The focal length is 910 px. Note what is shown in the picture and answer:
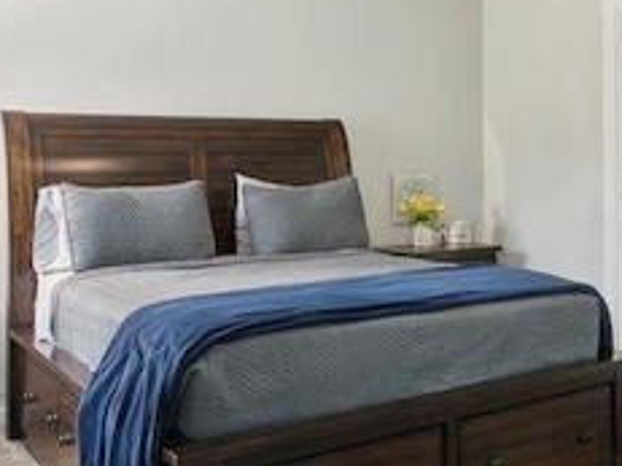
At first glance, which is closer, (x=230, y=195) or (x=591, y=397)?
(x=591, y=397)

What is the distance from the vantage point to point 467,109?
577 centimetres

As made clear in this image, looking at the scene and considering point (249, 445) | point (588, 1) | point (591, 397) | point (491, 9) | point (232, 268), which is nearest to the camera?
point (249, 445)

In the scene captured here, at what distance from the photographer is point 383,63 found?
5.50 metres

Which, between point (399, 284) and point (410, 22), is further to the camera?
point (410, 22)

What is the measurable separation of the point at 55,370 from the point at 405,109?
271 centimetres

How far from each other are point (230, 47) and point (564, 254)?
2.21 metres

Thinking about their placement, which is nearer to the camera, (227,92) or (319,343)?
(319,343)

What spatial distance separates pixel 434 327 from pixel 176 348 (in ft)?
2.61

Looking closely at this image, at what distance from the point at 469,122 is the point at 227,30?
1.67m

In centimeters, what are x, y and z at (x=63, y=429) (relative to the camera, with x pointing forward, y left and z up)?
(361, 84, -68)

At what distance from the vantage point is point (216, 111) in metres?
5.05

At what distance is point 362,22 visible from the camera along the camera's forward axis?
5.41 metres

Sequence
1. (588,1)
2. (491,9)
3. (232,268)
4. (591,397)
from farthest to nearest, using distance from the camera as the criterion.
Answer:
(491,9), (588,1), (232,268), (591,397)

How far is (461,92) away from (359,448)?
11.3 ft

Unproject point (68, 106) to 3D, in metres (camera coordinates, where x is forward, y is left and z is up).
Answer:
(4.72, 1.12, 0.62)

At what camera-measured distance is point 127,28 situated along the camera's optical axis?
482 cm

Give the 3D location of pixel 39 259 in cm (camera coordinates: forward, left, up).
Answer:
(447, 116, -10)

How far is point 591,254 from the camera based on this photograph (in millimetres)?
4966

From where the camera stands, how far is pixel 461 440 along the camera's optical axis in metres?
2.93

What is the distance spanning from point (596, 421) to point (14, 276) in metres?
2.70

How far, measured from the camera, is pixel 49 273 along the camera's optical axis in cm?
434

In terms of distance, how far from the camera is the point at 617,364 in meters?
3.21
